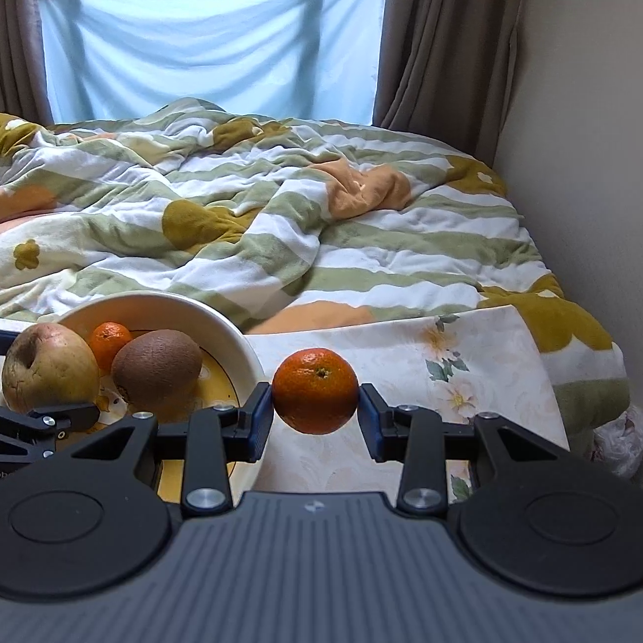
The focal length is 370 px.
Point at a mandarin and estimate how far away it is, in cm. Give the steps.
Pixel: (315, 390)
Opposite edges: (315, 348), (315, 435)
Apparent span = 435 − 348 = 87 px
Real span ≈ 3.2 cm
Depth = focal length × real span ÷ apparent span = 370 × 3.2 ÷ 87 = 13.6 cm
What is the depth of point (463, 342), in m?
0.29
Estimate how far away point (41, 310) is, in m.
0.51
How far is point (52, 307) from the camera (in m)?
0.50
